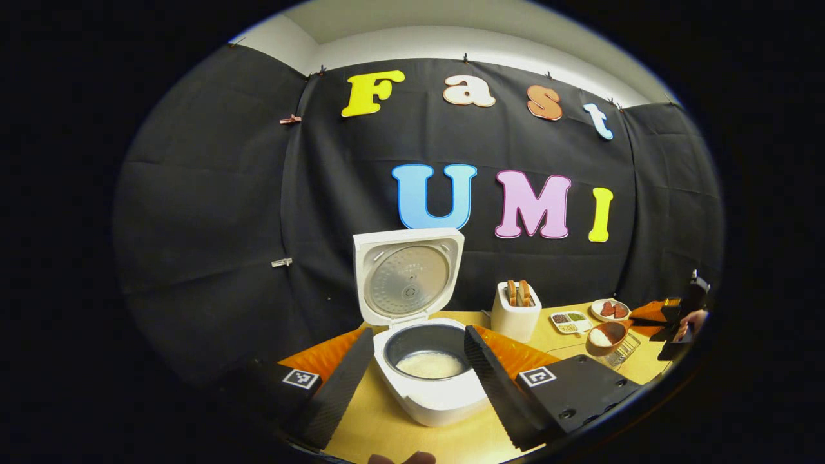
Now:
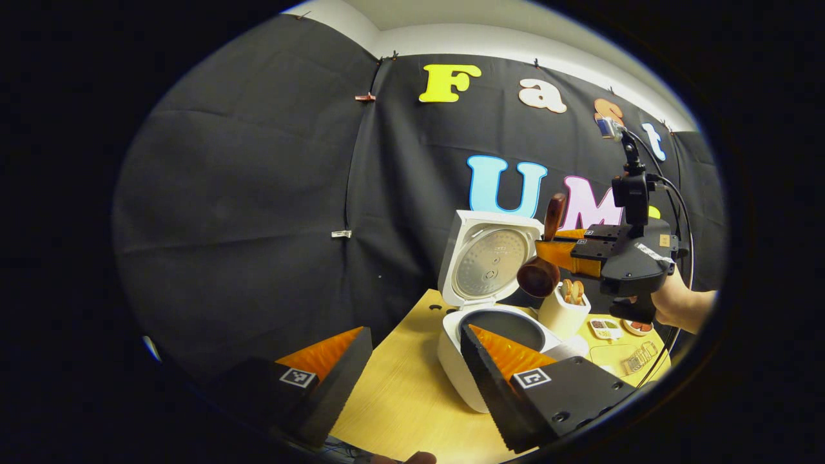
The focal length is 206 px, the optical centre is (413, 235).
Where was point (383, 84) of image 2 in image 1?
[309, 103]
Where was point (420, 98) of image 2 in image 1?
[342, 113]
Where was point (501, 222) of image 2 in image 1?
[404, 240]
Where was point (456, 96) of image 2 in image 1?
[378, 106]
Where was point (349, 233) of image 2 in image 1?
[289, 261]
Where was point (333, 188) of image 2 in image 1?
[267, 217]
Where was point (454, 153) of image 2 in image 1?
[379, 166]
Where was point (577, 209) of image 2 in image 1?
[515, 204]
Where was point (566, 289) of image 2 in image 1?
[511, 290]
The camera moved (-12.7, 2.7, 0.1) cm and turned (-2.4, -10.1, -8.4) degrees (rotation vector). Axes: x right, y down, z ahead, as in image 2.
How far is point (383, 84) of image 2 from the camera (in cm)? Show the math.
Match in image 1: (309, 103)
Lens distortion: too large to triangulate
Depth ~ 80.1 cm
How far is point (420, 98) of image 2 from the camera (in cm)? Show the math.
Match in image 1: (342, 113)
Lens distortion: too large to triangulate
Depth ~ 77.9 cm
